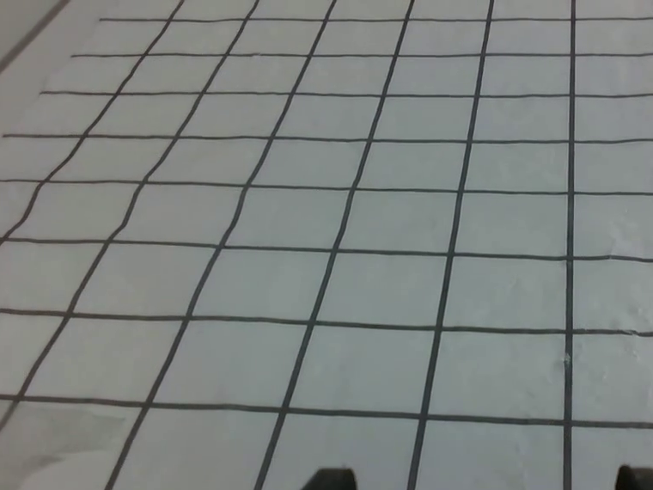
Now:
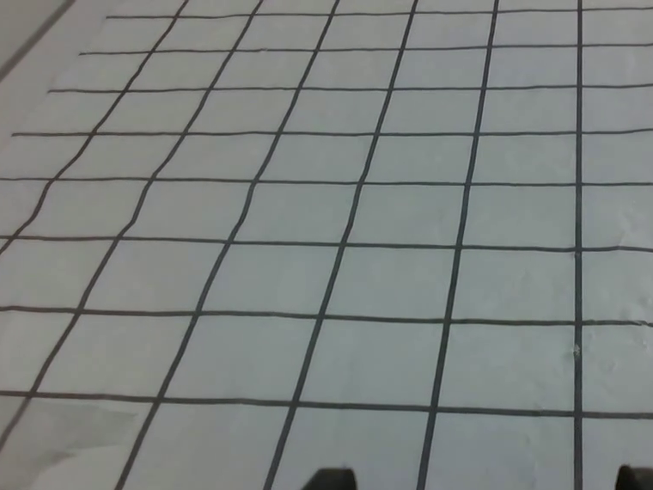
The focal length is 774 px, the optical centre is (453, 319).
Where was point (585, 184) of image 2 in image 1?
[577, 193]
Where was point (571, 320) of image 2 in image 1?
[562, 328]
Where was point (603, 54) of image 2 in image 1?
[596, 64]
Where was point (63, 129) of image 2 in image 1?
[54, 131]
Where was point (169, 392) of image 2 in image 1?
[158, 397]
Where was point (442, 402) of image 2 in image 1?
[433, 410]
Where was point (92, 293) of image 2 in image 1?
[82, 296]
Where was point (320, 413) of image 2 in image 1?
[310, 419]
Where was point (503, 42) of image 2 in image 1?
[497, 50]
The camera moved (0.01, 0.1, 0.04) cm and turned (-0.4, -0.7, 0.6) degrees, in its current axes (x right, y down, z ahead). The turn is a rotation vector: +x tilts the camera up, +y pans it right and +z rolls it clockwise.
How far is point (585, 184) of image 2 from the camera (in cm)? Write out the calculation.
Match in image 1: (577, 193)
Lens distortion: small
Without the rotation = (577, 193) rotated by (0.4, 0.7, -0.6) degrees = (586, 186)
Disparity in y = 186 - 184 = 2 px, too small to triangulate
Depth by eye ~ 33.7 cm
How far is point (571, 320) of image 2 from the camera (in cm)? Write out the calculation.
Match in image 1: (562, 328)
Lens distortion: small
Without the rotation = (562, 328) rotated by (0.4, 0.7, -0.6) degrees = (572, 321)
Disparity in x = 572 - 571 = 1 px, too small to triangulate
Depth by eye ~ 28.5 cm
